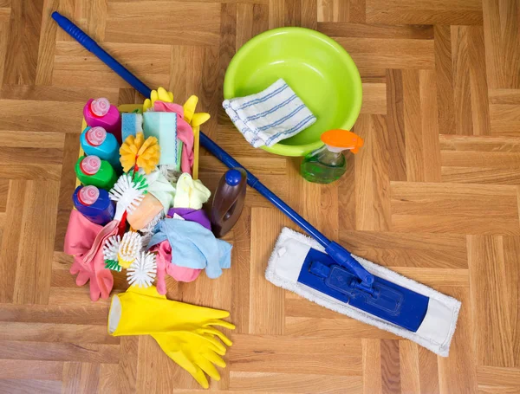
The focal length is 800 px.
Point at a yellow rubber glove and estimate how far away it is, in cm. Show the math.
Location: (173, 329)
Opposite edges: (112, 298), (224, 354)
Size in pixels = sqrt((224 - 112)^2 + (354 - 298)^2) = 125 px
Physical size ≈ 27.1 cm
Depth = focal length * physical size / size in pixels = 800 * 27.1 / 125 = 173.4 cm
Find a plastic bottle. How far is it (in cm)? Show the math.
Location: (228, 201)
Opposite edges: (217, 236), (238, 168)
Size in pixels = sqrt((238 - 217)^2 + (236 - 168)^2) = 71 px
Physical size ≈ 14.1 cm
Depth = focal length * physical size / size in pixels = 800 * 14.1 / 71 = 158.9 cm
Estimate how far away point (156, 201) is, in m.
1.581
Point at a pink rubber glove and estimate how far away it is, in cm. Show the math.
Location: (89, 254)
Opposite edges: (78, 211), (98, 299)
Size in pixels = sqrt((98 - 78)^2 + (299 - 211)^2) = 90 px
Physical size ≈ 18.0 cm
Depth = focal length * physical size / size in pixels = 800 * 18.0 / 90 = 160.0 cm
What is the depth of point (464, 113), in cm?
193.1
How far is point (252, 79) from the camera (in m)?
1.887
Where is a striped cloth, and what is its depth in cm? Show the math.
Location: (269, 114)
Opposite edges: (229, 116), (311, 113)
Size in pixels = sqrt((311 - 229)^2 + (116 - 113)^2) = 82 px
Physical size ≈ 18.6 cm
Depth = focal length * physical size / size in pixels = 800 * 18.6 / 82 = 181.5 cm
